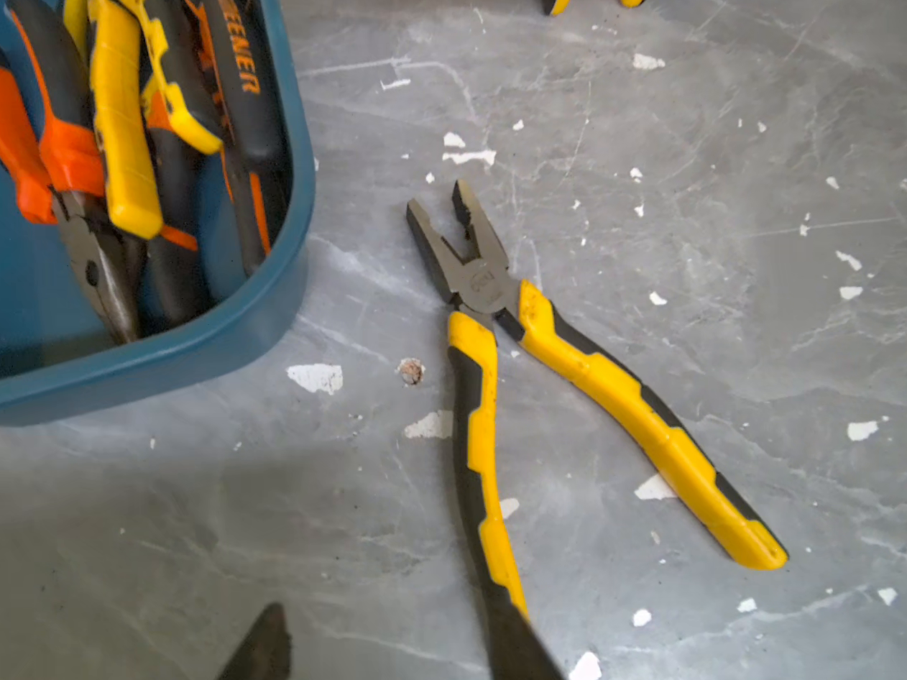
I'd like to know the vertical offset, gripper frame, from my fingers' line to the storage box @ (2,396). In centimetres, please. 3.0 up
If the gripper were to line up with the storage box @ (2,396), would it shift left or right? left
How far should I advance the hand so its fingertips are level with the storage box @ (2,396), in centimetres? Leave out the unit. 3.4
